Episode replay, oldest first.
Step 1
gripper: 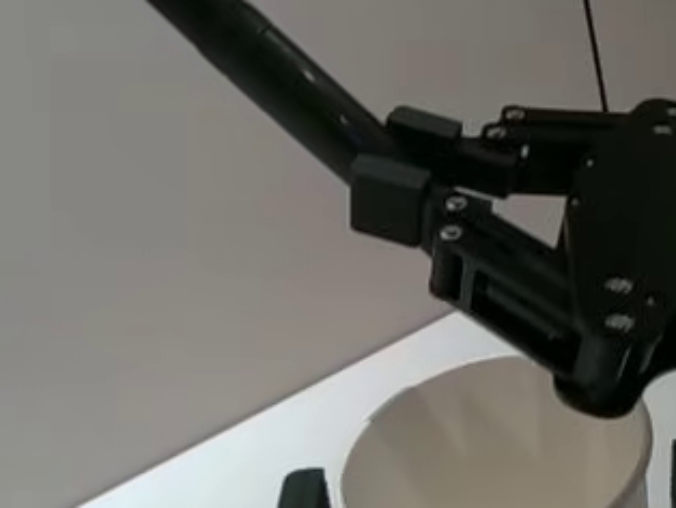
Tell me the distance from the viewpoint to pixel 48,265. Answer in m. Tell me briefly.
Estimated at 0.437 m.
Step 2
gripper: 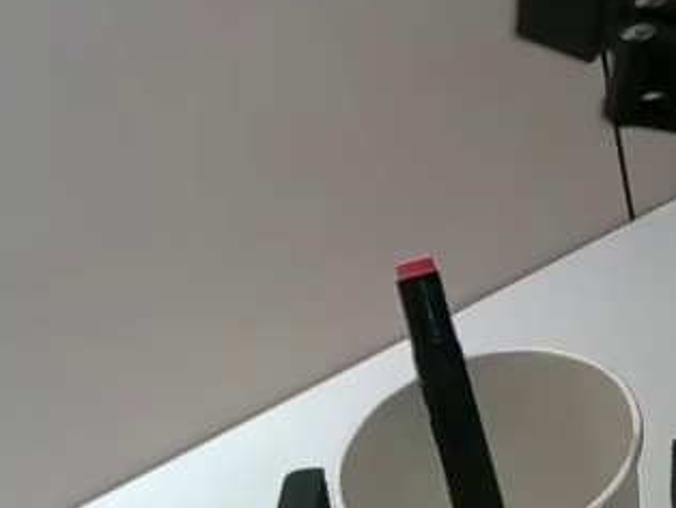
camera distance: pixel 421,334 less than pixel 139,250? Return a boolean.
true
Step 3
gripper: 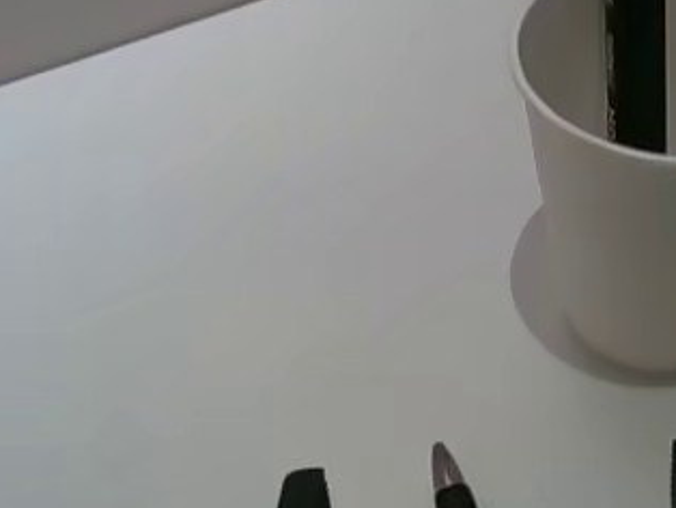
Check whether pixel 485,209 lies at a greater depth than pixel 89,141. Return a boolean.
false
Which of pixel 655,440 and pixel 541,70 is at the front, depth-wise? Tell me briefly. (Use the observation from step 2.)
Pixel 655,440, by the look of it.
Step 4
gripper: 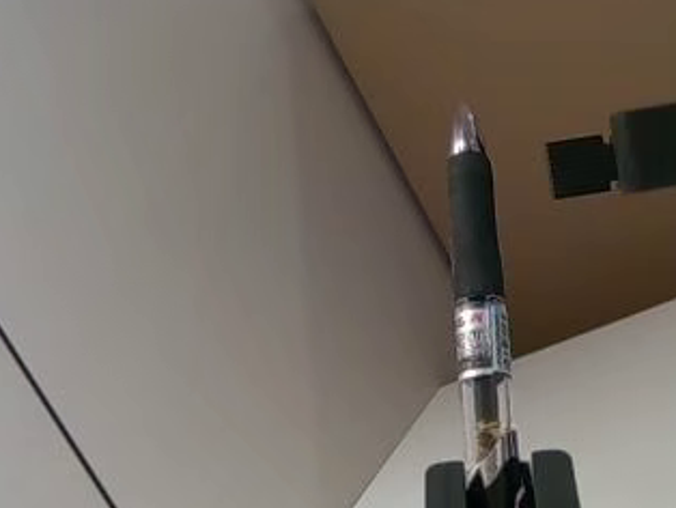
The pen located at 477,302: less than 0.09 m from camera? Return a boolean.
false
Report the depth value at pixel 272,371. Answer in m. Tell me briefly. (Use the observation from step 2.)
Maybe 0.503 m.
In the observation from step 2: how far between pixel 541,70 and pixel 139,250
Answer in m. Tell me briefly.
~0.259 m
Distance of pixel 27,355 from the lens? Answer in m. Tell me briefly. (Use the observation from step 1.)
That's 0.445 m.
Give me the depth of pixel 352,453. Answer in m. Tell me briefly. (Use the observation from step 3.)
It's 0.266 m away.
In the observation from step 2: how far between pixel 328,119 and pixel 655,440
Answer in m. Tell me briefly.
Around 0.238 m.
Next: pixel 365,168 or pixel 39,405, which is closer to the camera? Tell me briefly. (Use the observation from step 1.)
Pixel 365,168 is nearer.
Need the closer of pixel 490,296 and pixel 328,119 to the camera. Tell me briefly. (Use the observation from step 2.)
Pixel 328,119.
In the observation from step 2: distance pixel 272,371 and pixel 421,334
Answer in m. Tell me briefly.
They're about 0.253 m apart.
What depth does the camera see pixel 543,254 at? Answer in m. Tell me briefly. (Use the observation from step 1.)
The camera is 0.170 m from pixel 543,254.
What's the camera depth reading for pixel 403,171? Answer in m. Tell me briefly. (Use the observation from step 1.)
Approximately 0.175 m.
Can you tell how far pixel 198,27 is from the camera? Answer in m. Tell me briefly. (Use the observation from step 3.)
Close to 0.423 m.
